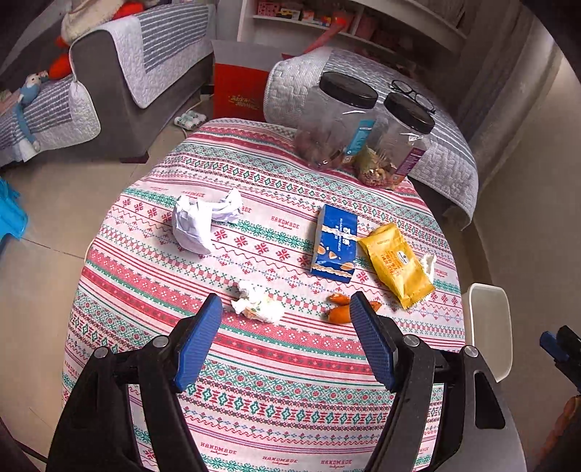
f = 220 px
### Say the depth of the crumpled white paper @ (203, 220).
From the lens, the crumpled white paper @ (203, 220) is about 21.7 cm away.

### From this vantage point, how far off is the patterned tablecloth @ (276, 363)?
The range from the camera to the patterned tablecloth @ (276, 363) is 22.2 cm.

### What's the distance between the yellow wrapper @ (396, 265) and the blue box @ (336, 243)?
The 3D distance between the yellow wrapper @ (396, 265) and the blue box @ (336, 243) comes to 9.3 cm.

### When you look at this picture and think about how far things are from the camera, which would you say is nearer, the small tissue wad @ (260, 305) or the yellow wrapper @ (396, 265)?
In this photo, of the small tissue wad @ (260, 305) and the yellow wrapper @ (396, 265), the one closer to the camera is the small tissue wad.

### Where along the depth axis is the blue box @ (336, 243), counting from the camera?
The distance between the lens and the blue box @ (336, 243) is 28.7 cm.

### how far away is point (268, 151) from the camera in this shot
From the viewpoint of this photo, point (268, 151) is 36.2 cm away.

